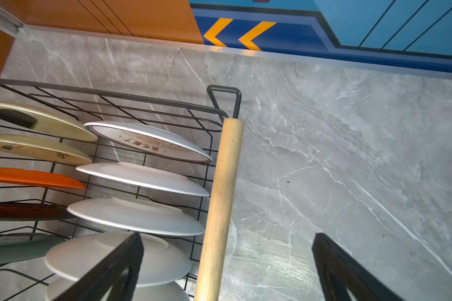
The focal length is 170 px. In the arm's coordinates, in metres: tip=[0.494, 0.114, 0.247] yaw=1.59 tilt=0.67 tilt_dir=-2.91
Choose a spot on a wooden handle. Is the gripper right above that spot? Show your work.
Wooden handle: pixel (210, 274)
Where the gripper would land: (248, 198)
Error right in the image ≈ -0.019 m
Error up in the image ≈ -0.031 m
Image right, in the arm's axes = (cos(yaw), sin(yaw)) = (cos(1.59), sin(1.59)) = (-0.019, 1.000)
Image up, in the arm's axes = (-sin(yaw), cos(yaw)) = (-1.000, -0.019)
Move = error right × image right + error up × image up = -0.019 × (-0.019, 1.000) + (-0.031) × (-1.000, -0.019) = (0.031, -0.018) m
Goal = tip + move = (0.494, 0.114) + (0.031, -0.018) = (0.525, 0.096) m
Length of the move = √(0.031² + (-0.018)²) = 0.036 m
Lined up (within 0.02 m)? 0.036 ≥ 0.02, so no
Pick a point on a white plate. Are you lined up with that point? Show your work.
White plate: pixel (76, 255)
Where the gripper would land: (248, 198)
Error right in the image ≈ -0.189 m
Error up in the image ≈ -0.047 m
Image right, in the arm's axes = (cos(yaw), sin(yaw)) = (cos(1.59), sin(1.59)) = (-0.019, 1.000)
Image up, in the arm's axes = (-sin(yaw), cos(yaw)) = (-1.000, -0.019)
Move = error right × image right + error up × image up = -0.189 × (-0.019, 1.000) + (-0.047) × (-1.000, -0.019) = (0.051, -0.188) m
Goal = tip + move = (0.494, 0.114) + (0.051, -0.188) = (0.545, -0.074) m
Length of the move = √(0.051² + (-0.188)²) = 0.195 m
Lined up (within 0.02 m)? 0.195 ≥ 0.02, so no
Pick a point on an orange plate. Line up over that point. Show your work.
Orange plate: pixel (31, 179)
Where the gripper would land: (248, 198)
Error right in the image ≈ -0.332 m
Error up in the image ≈ 0.032 m
Image right, in the arm's axes = (cos(yaw), sin(yaw)) = (cos(1.59), sin(1.59)) = (-0.019, 1.000)
Image up, in the arm's axes = (-sin(yaw), cos(yaw)) = (-1.000, -0.019)
Move = error right × image right + error up × image up = -0.332 × (-0.019, 1.000) + 0.032 × (-1.000, -0.019) = (-0.026, -0.333) m
Goal = tip + move = (0.494, 0.114) + (-0.026, -0.333) = (0.468, -0.219) m
Length of the move = √((-0.026)² + (-0.333)²) = 0.334 m
Lined up already (within 0.02 m)? 0.334 ≥ 0.02, so no
